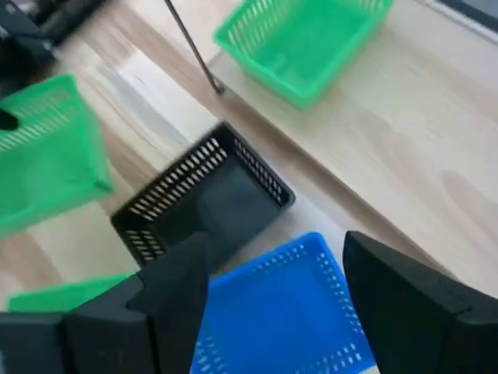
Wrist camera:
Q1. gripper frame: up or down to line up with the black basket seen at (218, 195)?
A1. Down

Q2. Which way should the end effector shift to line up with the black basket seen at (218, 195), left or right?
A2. Left

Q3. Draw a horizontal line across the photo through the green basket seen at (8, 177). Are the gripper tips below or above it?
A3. Below

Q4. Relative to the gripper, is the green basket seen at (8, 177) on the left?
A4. Yes

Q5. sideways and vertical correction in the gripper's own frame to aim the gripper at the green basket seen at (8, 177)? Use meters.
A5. Left by 0.253 meters and down by 0.053 meters

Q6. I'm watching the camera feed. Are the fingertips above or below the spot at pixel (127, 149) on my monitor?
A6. Below

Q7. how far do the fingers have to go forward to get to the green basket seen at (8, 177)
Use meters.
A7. 0.225 meters

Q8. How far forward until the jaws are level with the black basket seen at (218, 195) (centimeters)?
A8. 25.6 centimeters

